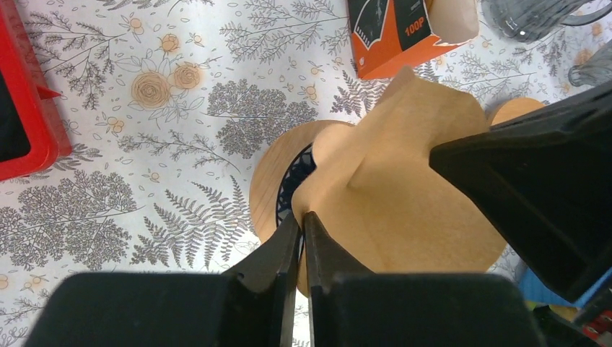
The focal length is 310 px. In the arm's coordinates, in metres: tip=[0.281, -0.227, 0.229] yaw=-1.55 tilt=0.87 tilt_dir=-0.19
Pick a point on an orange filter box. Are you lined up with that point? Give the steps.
Orange filter box: at (404, 32)
Going straight down, the gripper lands at: (281, 201)
Error right in the picture ≈ 0.122 m
Error up in the picture ≈ 0.148 m
Picture right, in the arm's axes = (cos(yaw), sin(yaw)) = (cos(-1.55), sin(-1.55)) = (0.021, -1.000)
Picture up, in the arm's axes = (-sin(yaw), cos(yaw)) = (1.000, 0.021)
Move = error right · picture right + error up · picture up = 0.122 · (0.021, -1.000) + 0.148 · (1.000, 0.021) = (0.151, -0.119) m
Target = tip + move = (0.281, -0.227) + (0.151, -0.119) = (0.432, -0.346) m
Distance to move = √(0.151² + (-0.119)²) = 0.192 m
Lined up (within 0.02 m)? 0.192 ≥ 0.02, so no
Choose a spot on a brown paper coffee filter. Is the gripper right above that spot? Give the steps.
Brown paper coffee filter: at (404, 222)
Going straight down, the gripper lands at: (281, 201)
Error right in the picture ≈ 0.057 m
Error up in the picture ≈ -0.005 m
Picture right, in the arm's axes = (cos(yaw), sin(yaw)) = (cos(-1.55), sin(-1.55)) = (0.021, -1.000)
Picture up, in the arm's axes = (-sin(yaw), cos(yaw)) = (1.000, 0.021)
Move = error right · picture right + error up · picture up = 0.057 · (0.021, -1.000) + (-0.005) · (1.000, 0.021) = (-0.004, -0.057) m
Target = tip + move = (0.281, -0.227) + (-0.004, -0.057) = (0.277, -0.284) m
Distance to move = √((-0.004)² + (-0.057)²) = 0.057 m
Lined up (within 0.02 m)? 0.057 ≥ 0.02, so no
